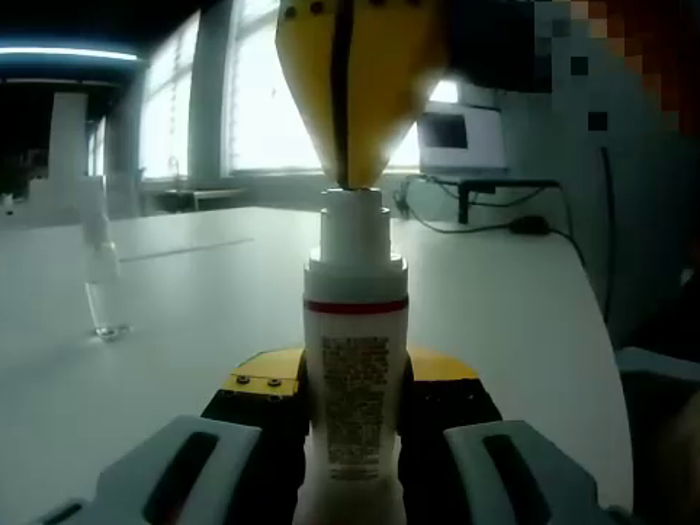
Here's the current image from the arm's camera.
Report the point-to-point distance between the surface at (599,277) and the surface at (337,117). In centimetres, please. Round it. Leave out the unit. 123
Distance of the surface at (154,224) relative to the surface at (317,410)? In centimetres, please. Round it. Leave out the unit. 93
What's the 3D distance the surface at (167,234) to the surface at (154,160)? In centimetres, please. Round it. Leave out the unit. 328
Find the distance between the surface at (337,117) and the camera. In centimetres, please. Round it. Leave out the unit. 7
Need to know the nearer one: the surface at (599,277) or the surface at (317,410). surface at (317,410)
Is the surface at (379,288) less than 3.7 cm away from where the picture was taken? Return a boolean. false
Is the surface at (167,234) farther from the camera than the surface at (154,160), or is it the other way around? surface at (154,160)
Tell me how far into the scene the surface at (154,224) sits, measured from the camera. In centimetres, please. Round it. Leave out the unit. 79
